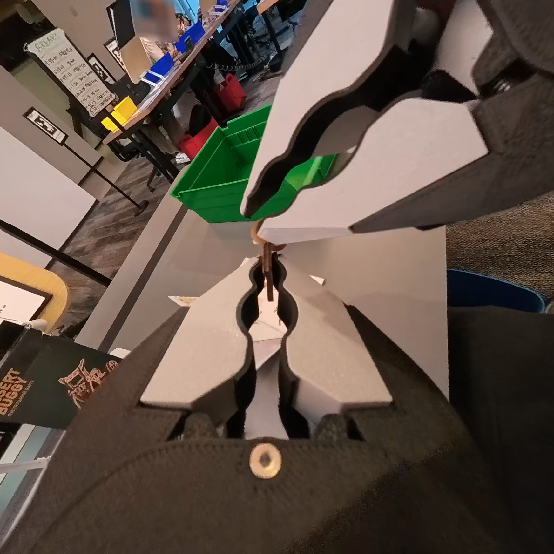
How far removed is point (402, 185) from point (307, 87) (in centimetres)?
4.9

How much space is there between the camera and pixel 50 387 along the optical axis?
28.2cm

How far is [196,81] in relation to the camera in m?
2.790

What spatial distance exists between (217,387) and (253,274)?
5.7 centimetres

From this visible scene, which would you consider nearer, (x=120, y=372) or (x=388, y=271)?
(x=120, y=372)

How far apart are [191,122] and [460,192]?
3072mm

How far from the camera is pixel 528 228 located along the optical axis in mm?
886

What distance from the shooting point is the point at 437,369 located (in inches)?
9.01

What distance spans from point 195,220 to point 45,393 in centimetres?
44.2

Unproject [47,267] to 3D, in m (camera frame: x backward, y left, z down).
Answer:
(-3.624, 3.374, -0.129)

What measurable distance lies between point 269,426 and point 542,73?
0.995ft

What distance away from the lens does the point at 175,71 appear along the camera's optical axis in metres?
2.242

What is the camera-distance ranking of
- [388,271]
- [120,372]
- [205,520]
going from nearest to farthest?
[205,520]
[120,372]
[388,271]

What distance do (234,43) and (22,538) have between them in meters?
4.619

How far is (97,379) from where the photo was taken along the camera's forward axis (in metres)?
0.314

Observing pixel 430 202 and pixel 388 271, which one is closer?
pixel 430 202

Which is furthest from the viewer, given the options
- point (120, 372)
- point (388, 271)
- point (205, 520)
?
point (388, 271)

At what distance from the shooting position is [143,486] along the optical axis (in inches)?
1.73

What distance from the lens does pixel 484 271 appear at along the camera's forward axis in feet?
2.881

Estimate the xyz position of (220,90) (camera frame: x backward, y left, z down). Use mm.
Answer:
(-3019, 667, -2176)

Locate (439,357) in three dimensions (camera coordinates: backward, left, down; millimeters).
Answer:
(-233, -144, 72)

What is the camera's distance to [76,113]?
2.642 metres

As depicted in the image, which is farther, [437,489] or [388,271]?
[388,271]
